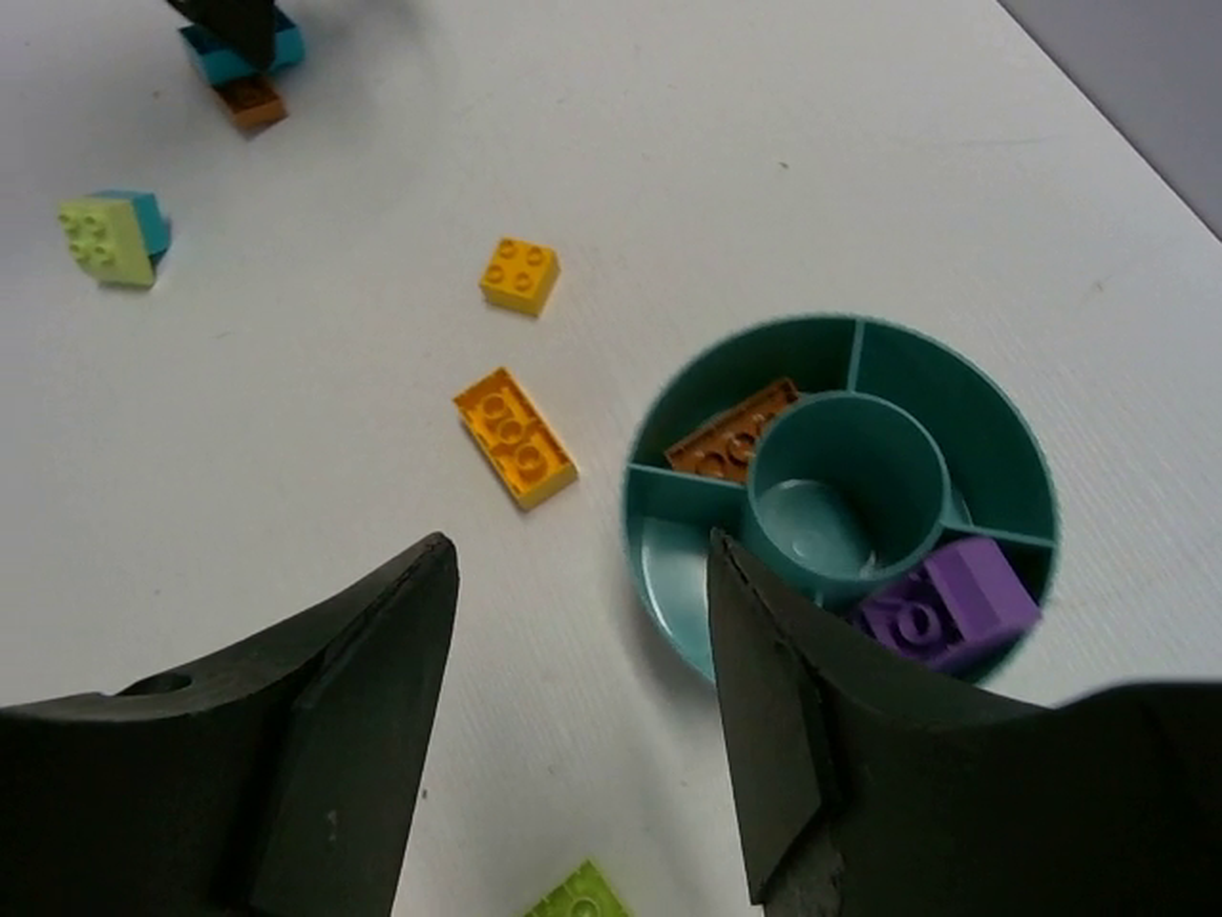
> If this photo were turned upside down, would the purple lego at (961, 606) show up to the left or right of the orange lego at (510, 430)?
left
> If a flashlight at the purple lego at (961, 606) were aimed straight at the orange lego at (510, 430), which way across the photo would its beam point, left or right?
left
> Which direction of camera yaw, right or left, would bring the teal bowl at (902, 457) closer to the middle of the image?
right
